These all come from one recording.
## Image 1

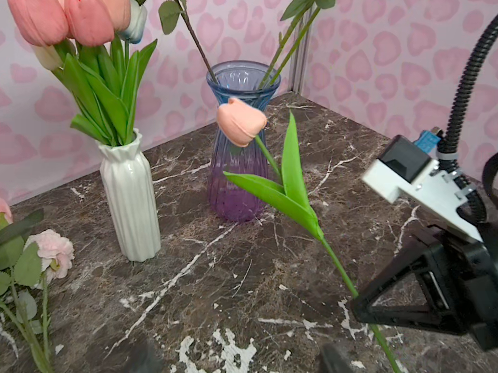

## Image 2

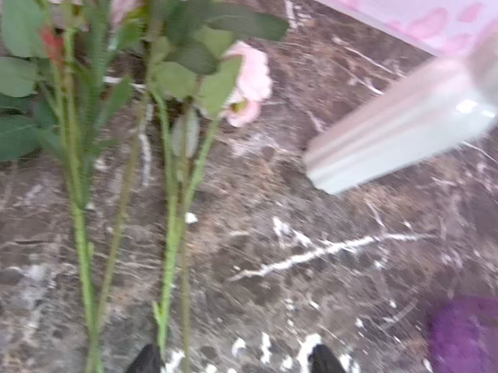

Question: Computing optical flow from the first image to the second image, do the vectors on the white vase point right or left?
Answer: right

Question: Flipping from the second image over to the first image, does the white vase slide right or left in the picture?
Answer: left

